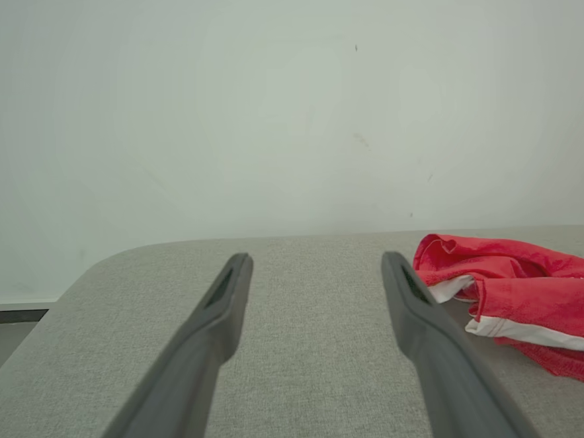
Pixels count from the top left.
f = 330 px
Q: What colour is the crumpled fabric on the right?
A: Red and white
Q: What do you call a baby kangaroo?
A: A joey
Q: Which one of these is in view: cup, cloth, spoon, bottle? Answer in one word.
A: Cloth
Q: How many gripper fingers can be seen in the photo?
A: Two
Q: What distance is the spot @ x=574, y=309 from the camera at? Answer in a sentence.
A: It's about 0.21 m away.
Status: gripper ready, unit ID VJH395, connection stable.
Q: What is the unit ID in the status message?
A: VJH395
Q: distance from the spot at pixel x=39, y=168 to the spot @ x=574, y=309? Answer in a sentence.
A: The distance is about 0.84 m.
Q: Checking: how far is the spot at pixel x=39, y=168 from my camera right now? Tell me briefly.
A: Estimated at 0.66 m.
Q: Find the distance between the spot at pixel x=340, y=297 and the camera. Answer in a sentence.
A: It's roughly 0.32 m from the lens.
